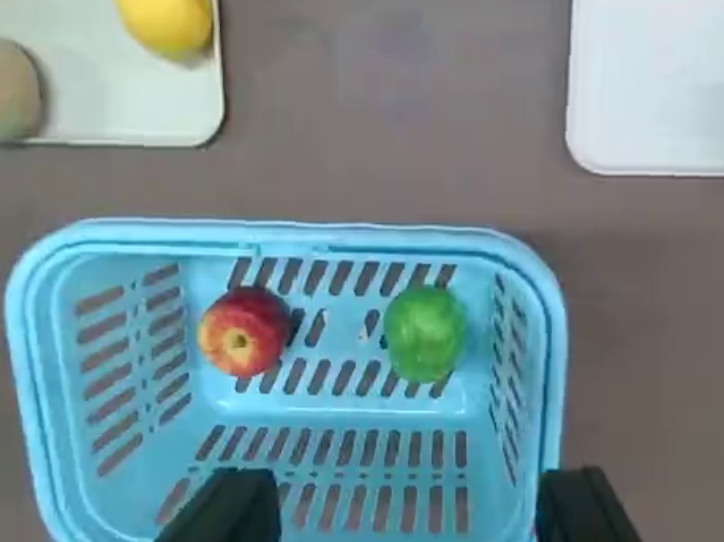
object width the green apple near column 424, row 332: 6.7 cm.
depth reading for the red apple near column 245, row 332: 47.1 cm.
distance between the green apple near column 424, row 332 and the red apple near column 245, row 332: 13.9 cm.
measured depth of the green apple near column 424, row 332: 46.1 cm.
